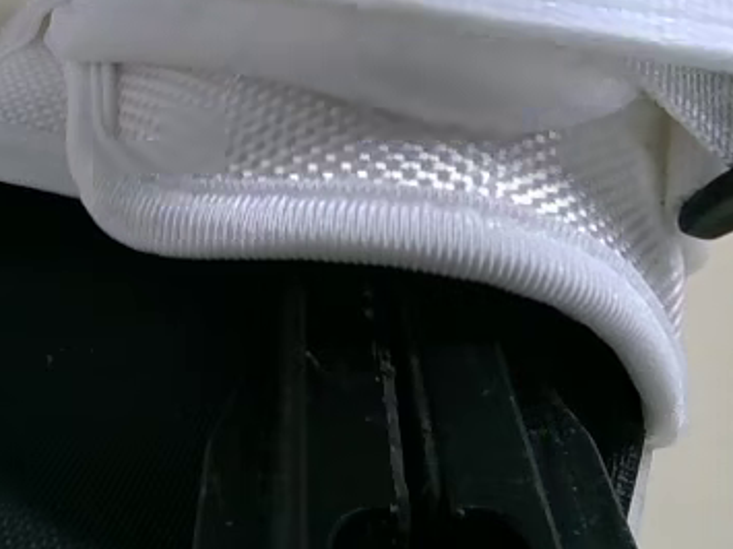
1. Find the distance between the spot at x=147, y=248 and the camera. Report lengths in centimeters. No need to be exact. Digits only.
7
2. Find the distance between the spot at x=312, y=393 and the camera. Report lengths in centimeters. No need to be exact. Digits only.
6
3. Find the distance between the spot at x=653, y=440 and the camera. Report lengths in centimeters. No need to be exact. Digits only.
10
